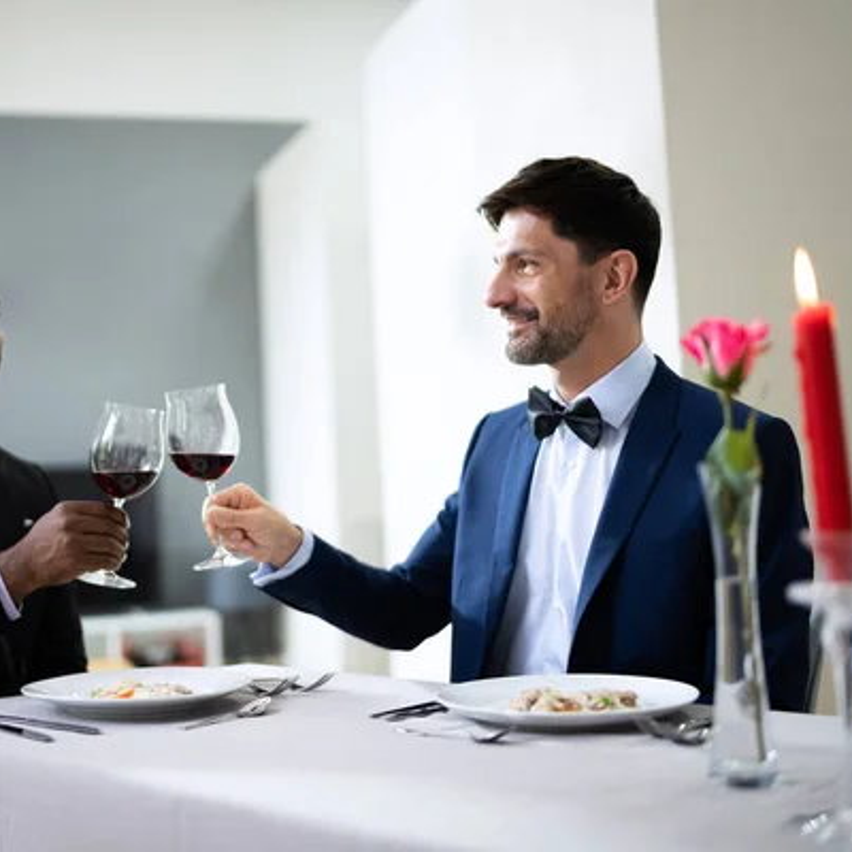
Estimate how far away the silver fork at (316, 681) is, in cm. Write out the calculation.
Edges: (292, 688), (335, 674)
True size ≈ 5.9 cm
Size in pixels = √((335 - 292)² + (688 - 674)²) = 45 px
Focal length ≈ 1260 px
Depth = focal length × true size / size in pixels = 1260 × 5.9 / 45 = 165.2 cm
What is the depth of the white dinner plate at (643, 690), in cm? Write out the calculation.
Edges: (436, 700), (698, 690)
True size ≈ 27.5 cm
Size in pixels = √((698 - 436)² + (700 - 690)²) = 262 px
Depth = focal length × true size / size in pixels = 1260 × 27.5 / 262 = 132.3 cm
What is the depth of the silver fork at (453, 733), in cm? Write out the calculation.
Edges: (399, 725), (504, 738)
True size ≈ 10.4 cm
Size in pixels = √((504 - 399)² + (738 - 725)²) = 106 px
Depth = focal length × true size / size in pixels = 1260 × 10.4 / 106 = 123.6 cm
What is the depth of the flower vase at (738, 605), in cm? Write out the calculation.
Edges: (733, 476), (744, 785)
True size ≈ 22.4 cm
Size in pixels = √((744 - 733)² + (785 - 476)²) = 309 px
Depth = focal length × true size / size in pixels = 1260 × 22.4 / 309 = 91.3 cm
